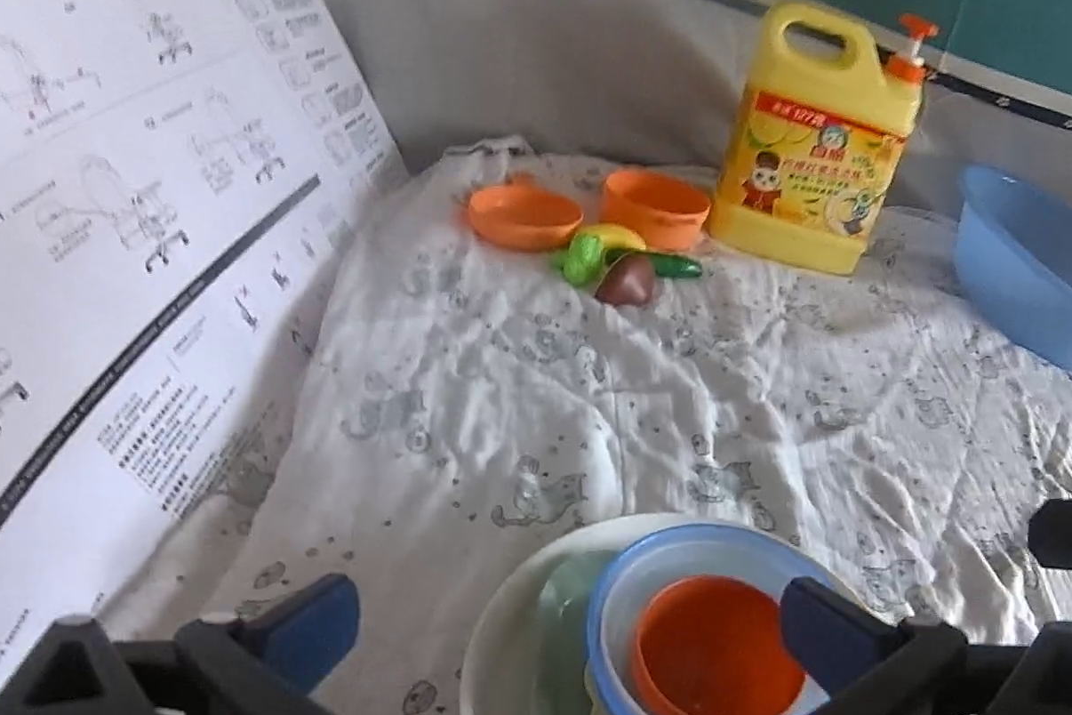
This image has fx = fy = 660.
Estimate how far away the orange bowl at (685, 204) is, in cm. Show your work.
Actual size ≈ 8.6 cm
Edges: (603, 193), (701, 226)
Size in pixels = √((701 − 603)² + (226 − 193)²) = 103 px
Depth = focal length × actual size ÷ size in pixels = 660 × 8.6 ÷ 103 = 55.1 cm
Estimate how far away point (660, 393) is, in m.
0.399
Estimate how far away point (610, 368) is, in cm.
41.4
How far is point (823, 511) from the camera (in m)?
0.346
